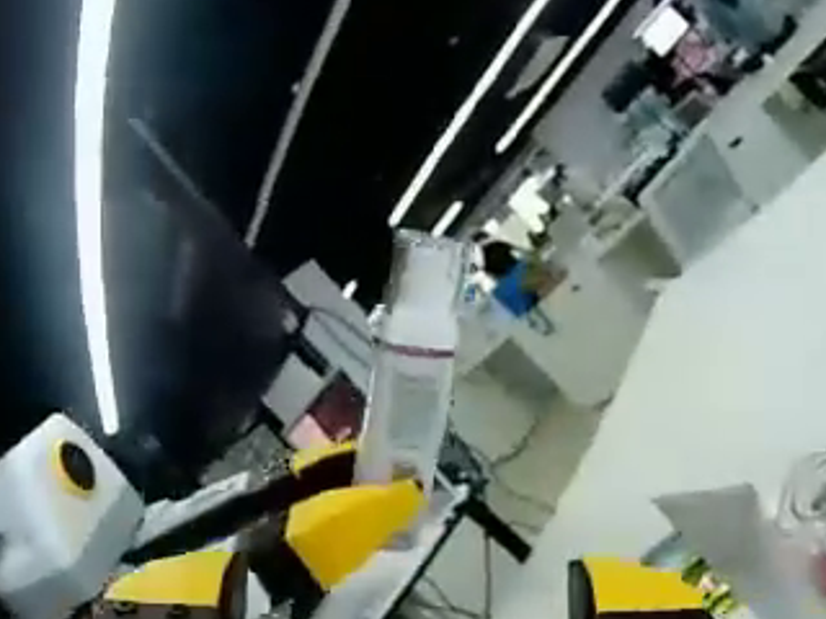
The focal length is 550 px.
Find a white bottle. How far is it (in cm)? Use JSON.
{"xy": [414, 357], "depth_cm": 18.7}
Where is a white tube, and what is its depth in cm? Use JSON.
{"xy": [726, 555], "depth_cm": 17.8}
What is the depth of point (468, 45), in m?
4.299
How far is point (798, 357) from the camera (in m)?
0.459
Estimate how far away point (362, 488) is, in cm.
19.0
